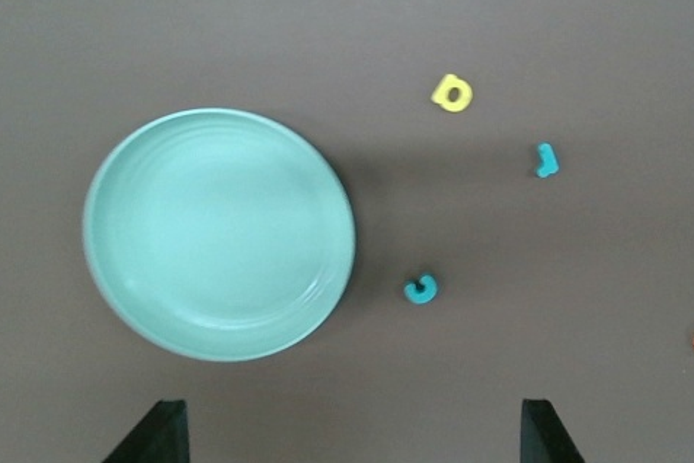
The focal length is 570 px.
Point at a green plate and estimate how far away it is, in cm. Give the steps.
Location: (220, 224)
Opposite edges: (83, 235), (354, 235)
Size in the image = 354 - 83 = 271 px
Actual size: about 19.8 cm
Distance = focal length * actual size / size in the image = 570 * 19.8 / 271 = 41.6 cm
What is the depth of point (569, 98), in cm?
43.2
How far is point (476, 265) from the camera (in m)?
0.462
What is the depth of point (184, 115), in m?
0.392
